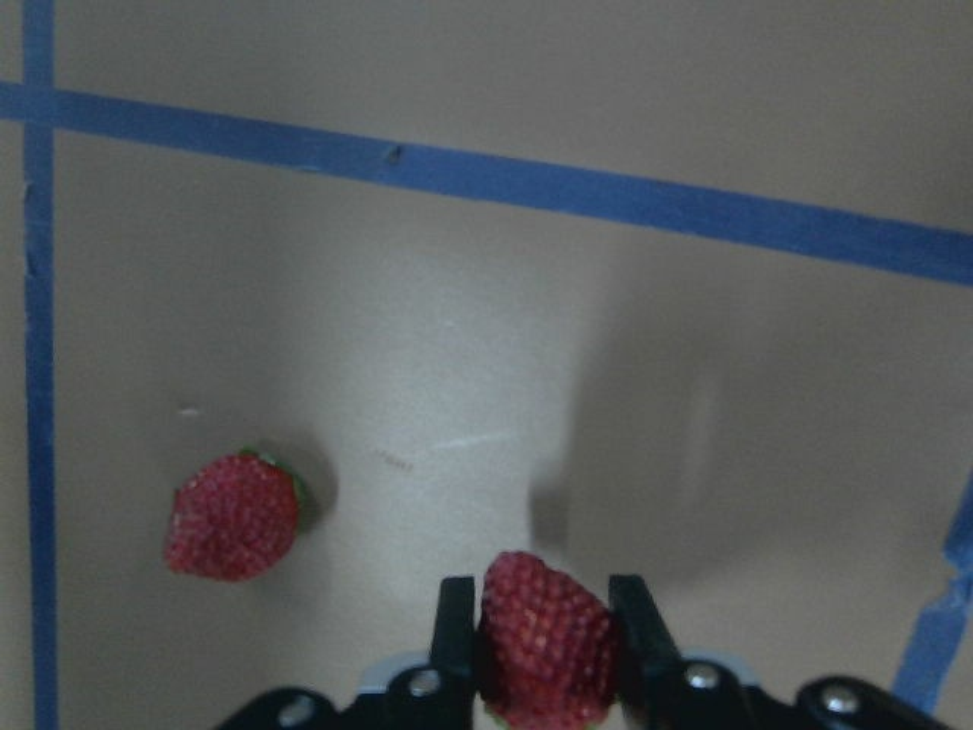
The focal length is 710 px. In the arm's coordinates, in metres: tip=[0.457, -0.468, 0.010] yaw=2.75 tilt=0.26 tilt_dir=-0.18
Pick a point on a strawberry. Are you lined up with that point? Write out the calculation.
Strawberry: pixel (548, 630)
Spot straight below the gripper: (542, 621)
Offset right in the picture: about 0.007 m
Offset up in the picture: about 0.014 m
Picture right, in the arm's axes = (cos(yaw), sin(yaw)) = (cos(2.75), sin(2.75)) = (-0.924, 0.382)
Picture up, in the arm's axes = (-sin(yaw), cos(yaw)) = (-0.382, -0.924)
Move = offset right * picture right + offset up * picture up = 0.007 * (-0.924, 0.382) + 0.014 * (-0.382, -0.924) = (-0.012, -0.010) m
Goal = tip + move = (0.457, -0.468) + (-0.012, -0.010) = (0.445, -0.478) m
Distance to move = sqrt((-0.012)^2 + (-0.010)^2) = 0.016 m
Lined up (within 0.02 m)? 0.016 < 0.02, so yes
